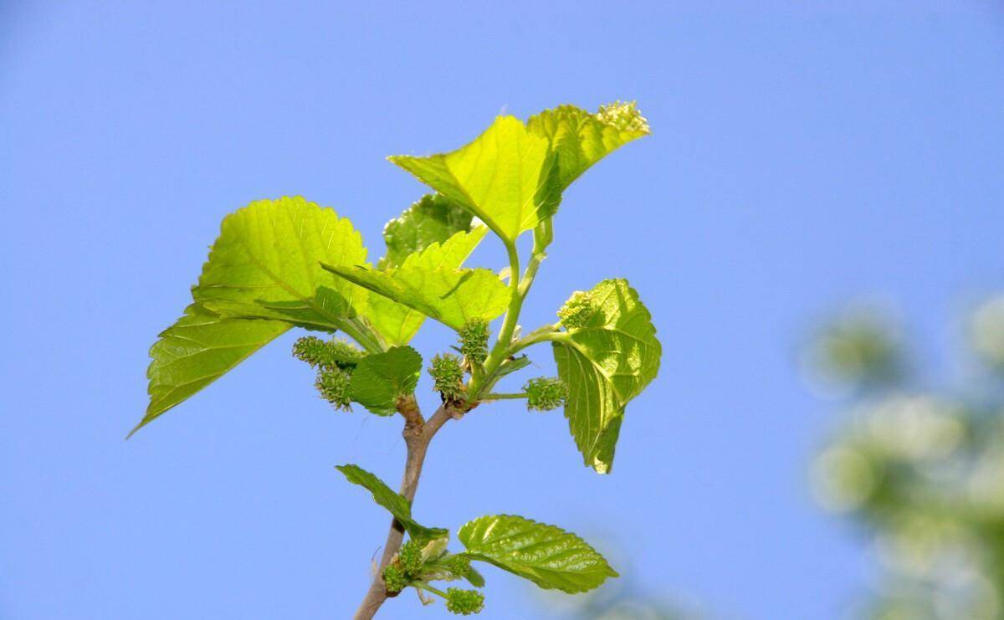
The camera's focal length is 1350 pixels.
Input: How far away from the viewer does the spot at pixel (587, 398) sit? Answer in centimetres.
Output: 29.0 cm
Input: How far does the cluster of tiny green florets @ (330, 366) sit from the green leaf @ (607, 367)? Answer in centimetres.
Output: 5.8 cm
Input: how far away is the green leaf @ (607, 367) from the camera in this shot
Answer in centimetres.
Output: 28.4 cm
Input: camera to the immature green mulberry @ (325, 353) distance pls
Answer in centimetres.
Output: 28.0 cm
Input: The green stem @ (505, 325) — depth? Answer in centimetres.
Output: 27.9 cm
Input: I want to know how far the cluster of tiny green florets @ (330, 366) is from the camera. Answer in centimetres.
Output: 28.1 cm
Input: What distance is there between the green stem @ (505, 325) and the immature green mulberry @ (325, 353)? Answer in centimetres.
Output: 3.8 cm
